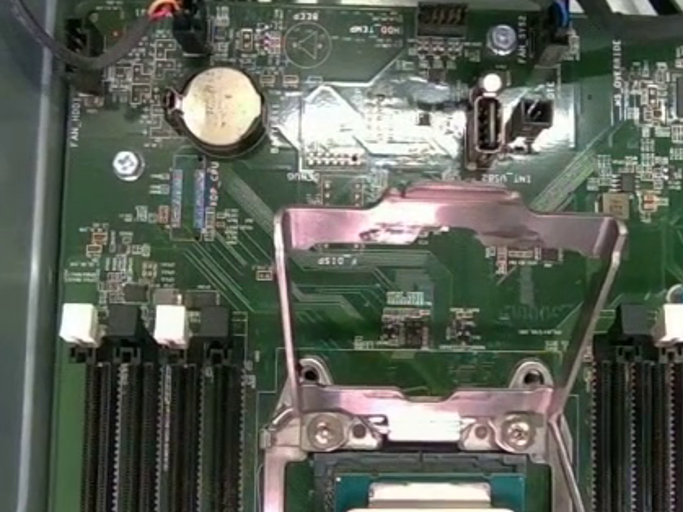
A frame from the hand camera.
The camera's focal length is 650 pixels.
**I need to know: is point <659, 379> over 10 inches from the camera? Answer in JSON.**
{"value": false}

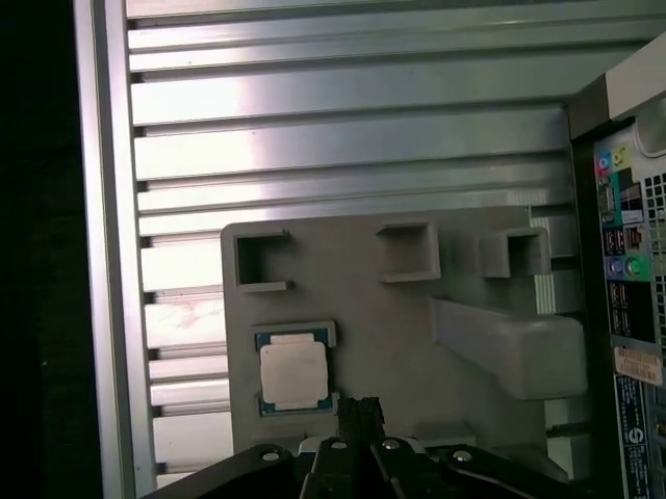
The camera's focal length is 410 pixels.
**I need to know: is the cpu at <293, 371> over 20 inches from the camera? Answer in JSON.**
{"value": false}

